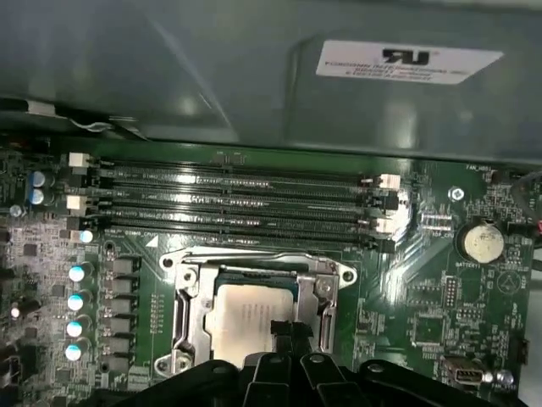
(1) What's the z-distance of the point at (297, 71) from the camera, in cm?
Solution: 7.1 cm.
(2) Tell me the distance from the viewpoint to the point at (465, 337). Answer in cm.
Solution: Approximately 17.8 cm.
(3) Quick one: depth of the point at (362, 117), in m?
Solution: I'd estimate 0.104 m.
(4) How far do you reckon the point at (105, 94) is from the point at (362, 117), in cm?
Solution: My estimate is 8.3 cm.
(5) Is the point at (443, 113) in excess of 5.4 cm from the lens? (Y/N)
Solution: Y
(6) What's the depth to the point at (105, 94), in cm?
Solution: Around 10.9 cm.
